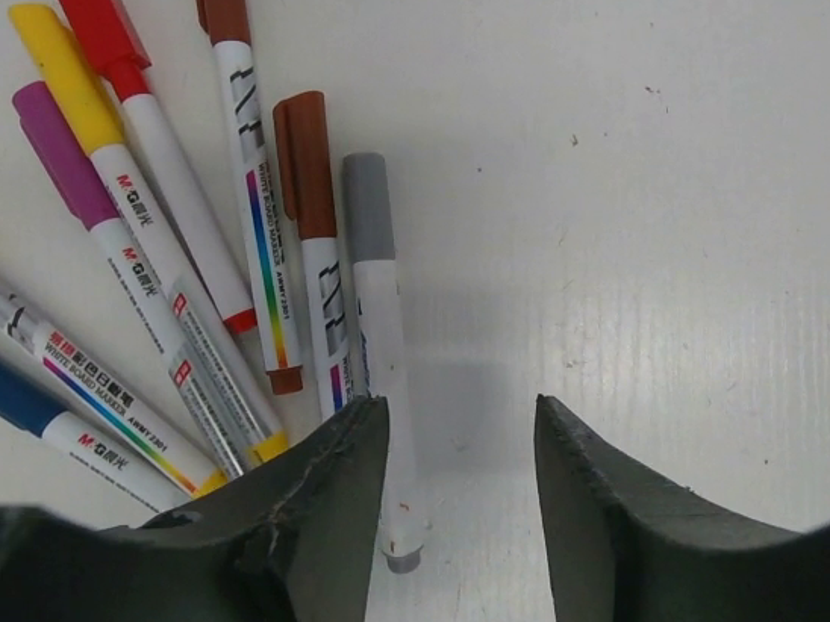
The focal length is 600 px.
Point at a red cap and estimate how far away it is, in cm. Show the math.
Pixel: (96, 12)
Opposite edges: (81, 49), (130, 25)
Apparent size = √((130 − 81)² + (49 − 25)²) = 55 px
Real size ≈ 1.5 cm
Depth = focal length × real size / apparent size = 600 × 1.5 / 55 = 16.4 cm
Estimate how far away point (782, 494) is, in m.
0.186
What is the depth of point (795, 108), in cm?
17.8
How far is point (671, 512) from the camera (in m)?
0.077
